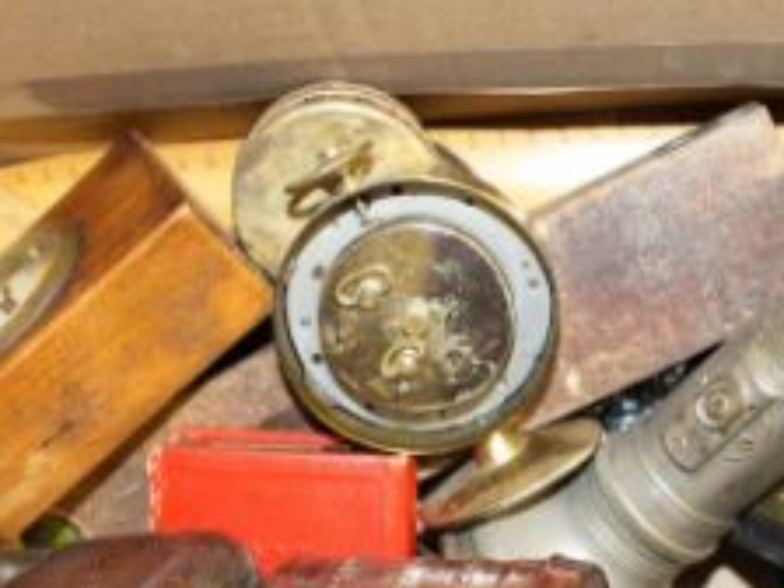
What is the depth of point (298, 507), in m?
0.396
